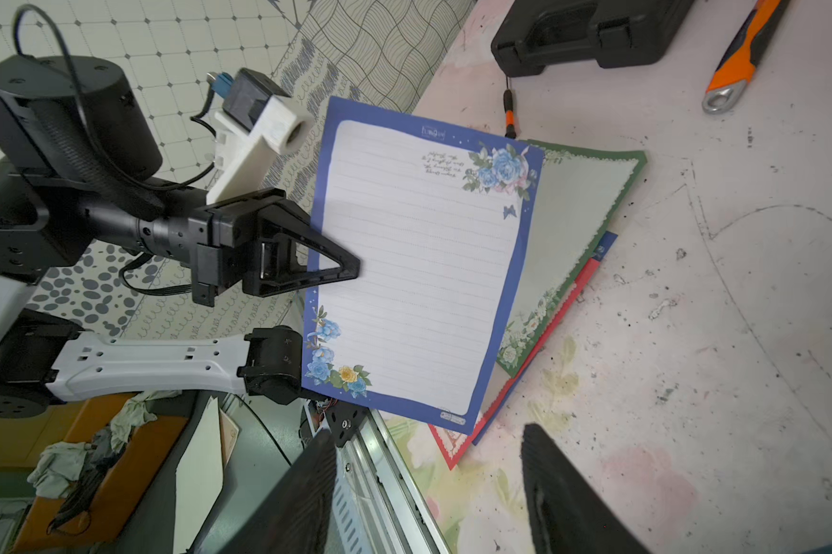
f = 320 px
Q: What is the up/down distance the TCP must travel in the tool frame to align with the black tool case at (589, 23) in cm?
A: 15.3 up
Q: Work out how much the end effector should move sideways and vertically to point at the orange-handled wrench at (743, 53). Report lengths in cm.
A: 28.4 to the right; 11.6 up
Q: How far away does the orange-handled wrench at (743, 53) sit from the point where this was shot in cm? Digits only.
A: 28.7
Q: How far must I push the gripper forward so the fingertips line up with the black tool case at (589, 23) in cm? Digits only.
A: 37.5
